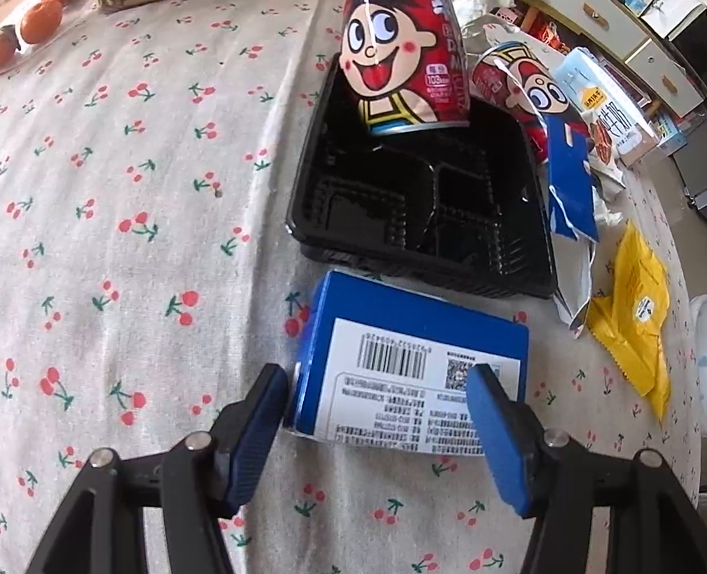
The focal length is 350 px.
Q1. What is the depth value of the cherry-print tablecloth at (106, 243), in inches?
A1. The cherry-print tablecloth at (106, 243) sits about 5 inches away.

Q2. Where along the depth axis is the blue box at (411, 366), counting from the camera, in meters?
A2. Looks like 0.12 meters.

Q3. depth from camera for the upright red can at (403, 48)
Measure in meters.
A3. Close to 0.12 meters.

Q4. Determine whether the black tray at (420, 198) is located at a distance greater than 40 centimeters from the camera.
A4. no

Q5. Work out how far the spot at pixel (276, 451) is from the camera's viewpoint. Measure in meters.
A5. Close to 0.12 meters.

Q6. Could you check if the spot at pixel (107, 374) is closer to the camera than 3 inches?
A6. no

